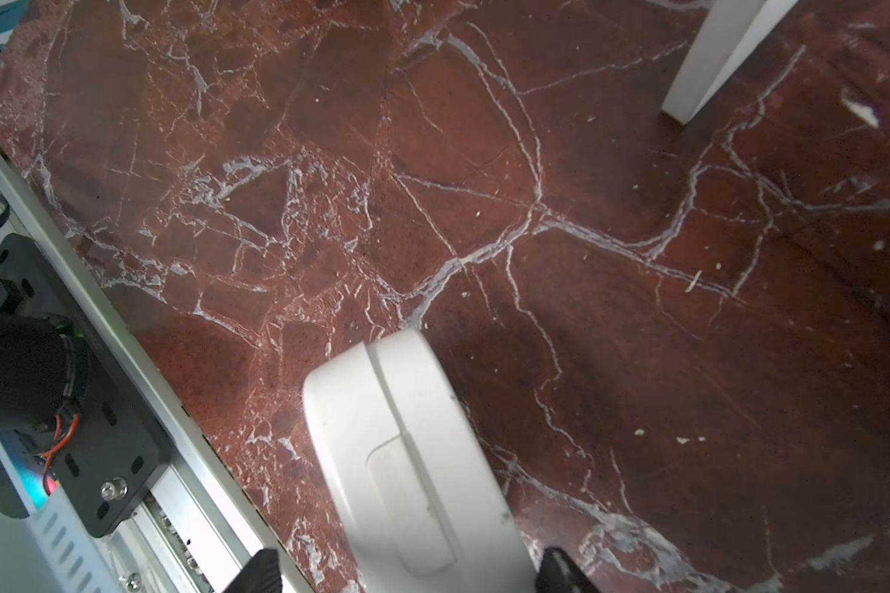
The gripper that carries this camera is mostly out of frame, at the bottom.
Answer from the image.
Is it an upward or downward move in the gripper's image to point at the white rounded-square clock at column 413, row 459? up
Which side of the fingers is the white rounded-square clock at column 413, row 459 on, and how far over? right by 1 millimetre
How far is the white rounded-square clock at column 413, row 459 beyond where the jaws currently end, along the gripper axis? 14 millimetres
